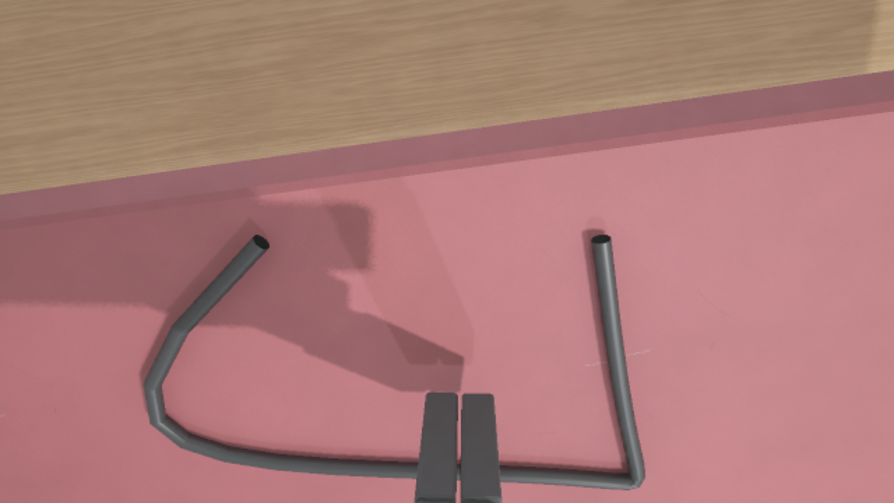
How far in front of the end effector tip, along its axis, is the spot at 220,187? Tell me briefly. About 1.1 centimeters, forward only.
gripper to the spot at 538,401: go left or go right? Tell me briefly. Right, no doubt.
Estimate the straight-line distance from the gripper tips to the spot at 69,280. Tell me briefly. It's 11.8 centimeters.
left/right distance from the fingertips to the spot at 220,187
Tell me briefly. 6.5 centimeters to the left, more or less.
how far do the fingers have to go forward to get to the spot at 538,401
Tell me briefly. Roughly 1.4 centimeters ahead of the tips.
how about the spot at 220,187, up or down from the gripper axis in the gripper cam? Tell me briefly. Looks like up.
